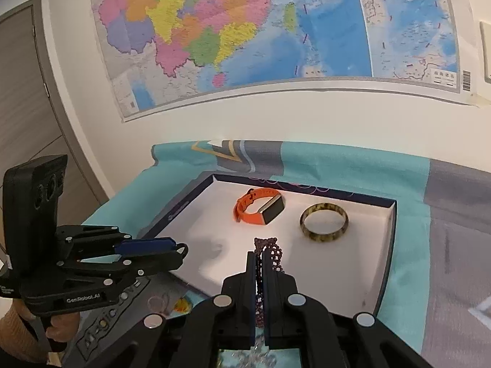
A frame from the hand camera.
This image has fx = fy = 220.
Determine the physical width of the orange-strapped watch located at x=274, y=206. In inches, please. 2.7
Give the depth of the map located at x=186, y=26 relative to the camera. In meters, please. 0.318
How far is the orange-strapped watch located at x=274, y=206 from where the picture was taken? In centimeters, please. 29.2
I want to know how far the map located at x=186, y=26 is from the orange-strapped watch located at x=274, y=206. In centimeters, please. 39.3
